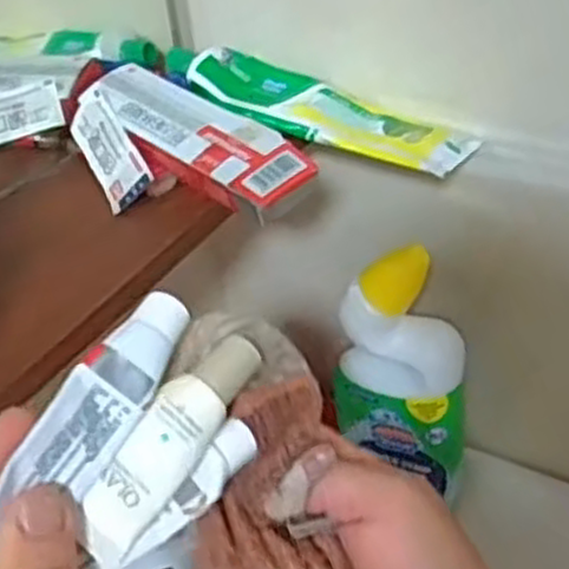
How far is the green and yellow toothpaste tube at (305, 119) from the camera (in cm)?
50.4
